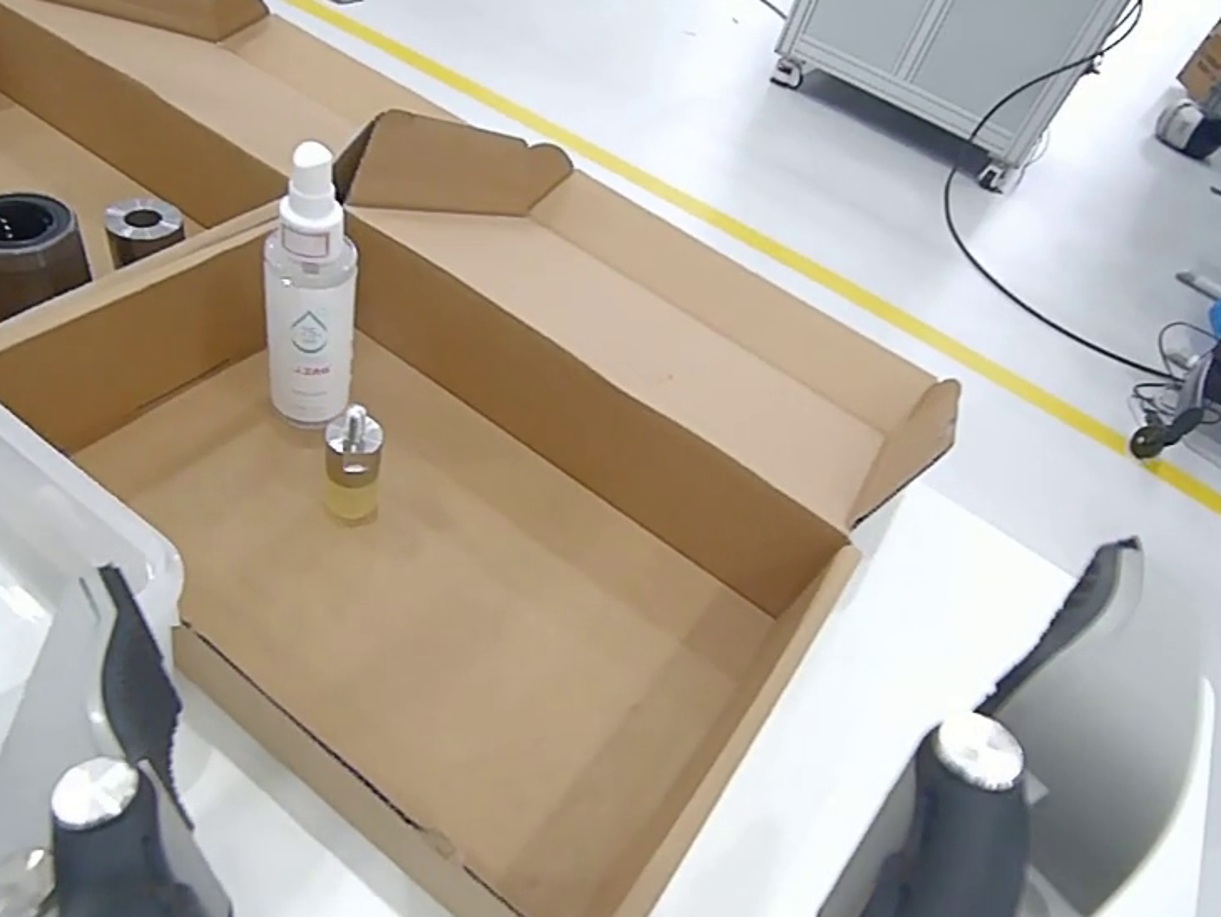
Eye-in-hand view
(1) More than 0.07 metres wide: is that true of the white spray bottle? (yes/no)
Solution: no
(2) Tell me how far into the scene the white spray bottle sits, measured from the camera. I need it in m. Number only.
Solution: 0.343
